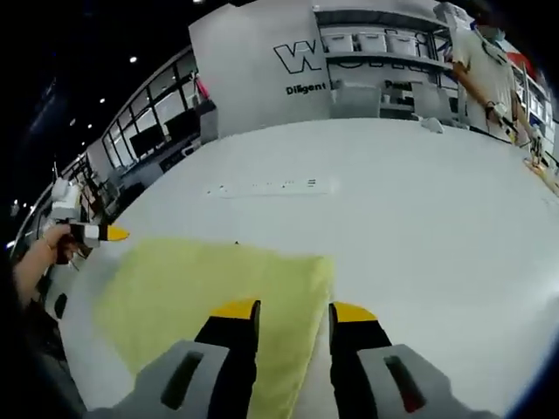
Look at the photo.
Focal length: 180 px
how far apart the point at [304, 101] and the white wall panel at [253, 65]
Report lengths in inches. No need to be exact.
About 34 in, straight-line.
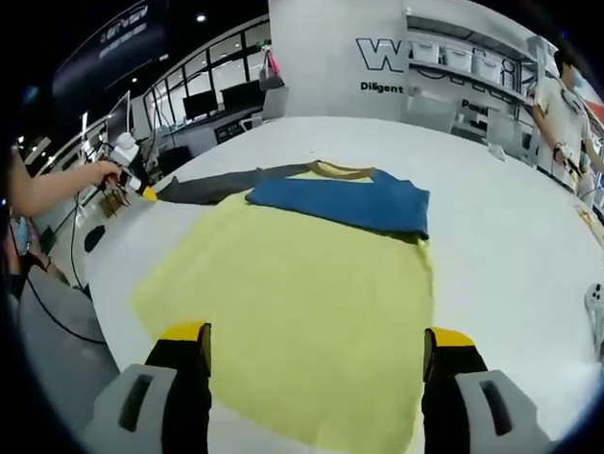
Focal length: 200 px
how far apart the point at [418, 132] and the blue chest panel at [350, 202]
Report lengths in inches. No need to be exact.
About 26 in, straight-line.
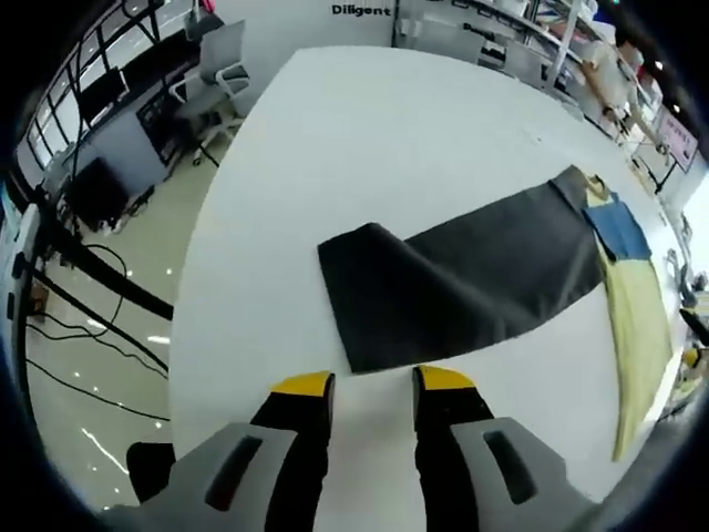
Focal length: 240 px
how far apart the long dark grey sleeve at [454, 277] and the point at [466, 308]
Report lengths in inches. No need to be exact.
About 1 in, straight-line.
